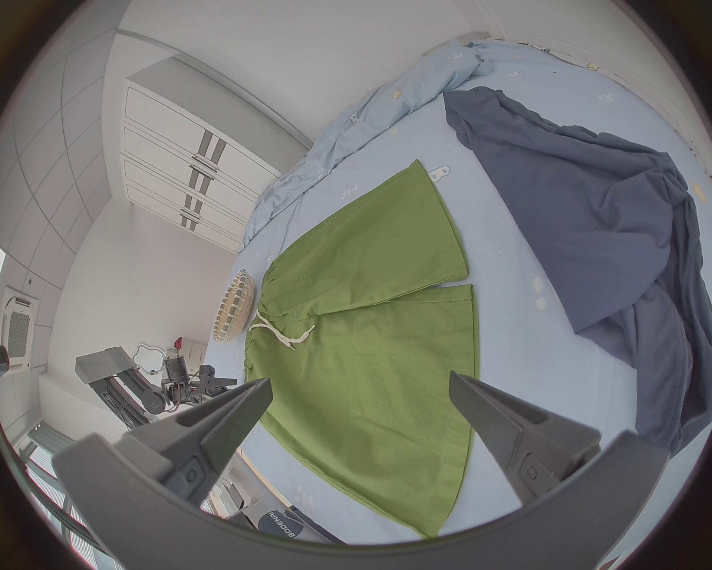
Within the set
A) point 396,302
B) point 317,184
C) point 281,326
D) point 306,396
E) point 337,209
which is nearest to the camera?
point 396,302

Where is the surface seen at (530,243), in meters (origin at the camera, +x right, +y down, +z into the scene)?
(0.183, -0.044, 0.154)

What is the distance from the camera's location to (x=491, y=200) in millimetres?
204

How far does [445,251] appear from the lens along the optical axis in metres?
0.21

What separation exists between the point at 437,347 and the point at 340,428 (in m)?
0.16

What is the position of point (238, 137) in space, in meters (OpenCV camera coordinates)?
(-0.799, -1.010, 0.988)

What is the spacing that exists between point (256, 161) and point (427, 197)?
139.8 centimetres

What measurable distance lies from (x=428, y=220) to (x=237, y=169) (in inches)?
61.50

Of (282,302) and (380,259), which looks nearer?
(380,259)

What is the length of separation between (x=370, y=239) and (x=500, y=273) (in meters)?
0.21

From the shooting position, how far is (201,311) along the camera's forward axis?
2.70 metres

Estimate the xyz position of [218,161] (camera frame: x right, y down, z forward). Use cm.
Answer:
(-102.0, -92.3, 108.7)

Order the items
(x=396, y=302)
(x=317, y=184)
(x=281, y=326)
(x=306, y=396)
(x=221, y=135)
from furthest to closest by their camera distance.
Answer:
(x=221, y=135), (x=317, y=184), (x=281, y=326), (x=306, y=396), (x=396, y=302)

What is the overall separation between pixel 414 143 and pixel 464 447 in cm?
51.5

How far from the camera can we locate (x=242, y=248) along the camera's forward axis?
1213 millimetres

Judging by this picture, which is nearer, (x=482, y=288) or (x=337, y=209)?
(x=482, y=288)

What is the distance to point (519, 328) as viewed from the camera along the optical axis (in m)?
0.14

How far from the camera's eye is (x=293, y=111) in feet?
3.87

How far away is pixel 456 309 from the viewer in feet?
0.61

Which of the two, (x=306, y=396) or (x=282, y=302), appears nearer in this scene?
(x=306, y=396)

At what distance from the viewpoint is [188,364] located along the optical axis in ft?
7.23

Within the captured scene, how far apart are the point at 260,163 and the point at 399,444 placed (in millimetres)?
1601

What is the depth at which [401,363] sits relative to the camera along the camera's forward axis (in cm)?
20.5
